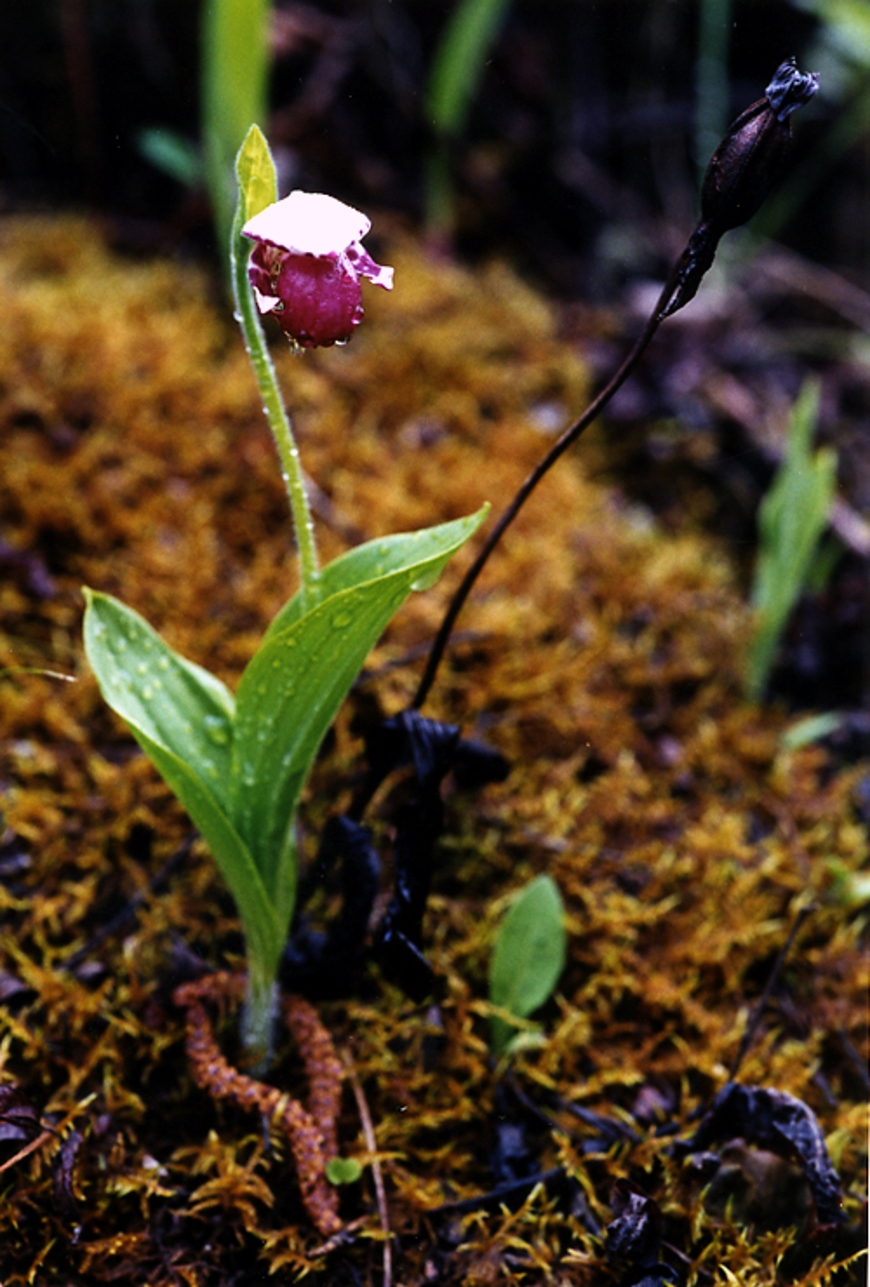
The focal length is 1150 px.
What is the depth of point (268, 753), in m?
0.202
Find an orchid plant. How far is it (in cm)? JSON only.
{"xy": [307, 633], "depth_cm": 19.0}
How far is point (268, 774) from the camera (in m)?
0.204
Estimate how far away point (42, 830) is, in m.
0.261
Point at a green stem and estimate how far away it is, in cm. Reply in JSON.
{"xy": [275, 418], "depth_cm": 19.4}
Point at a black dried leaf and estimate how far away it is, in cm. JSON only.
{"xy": [352, 922], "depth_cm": 21.8}
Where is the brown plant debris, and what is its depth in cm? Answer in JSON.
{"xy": [270, 1098], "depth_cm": 21.3}
